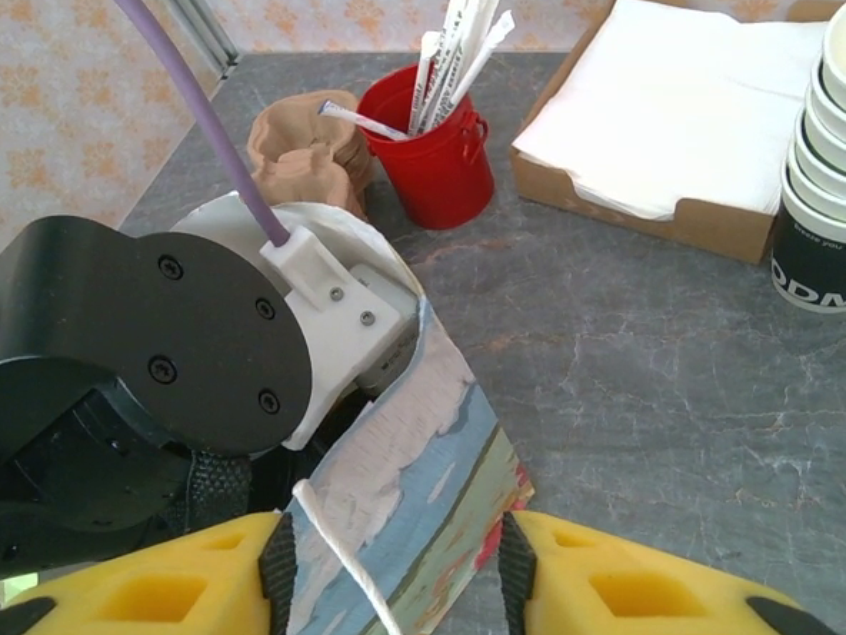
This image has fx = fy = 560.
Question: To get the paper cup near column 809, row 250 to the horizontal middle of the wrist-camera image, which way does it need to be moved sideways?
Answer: left

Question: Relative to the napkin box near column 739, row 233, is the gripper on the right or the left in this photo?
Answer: left

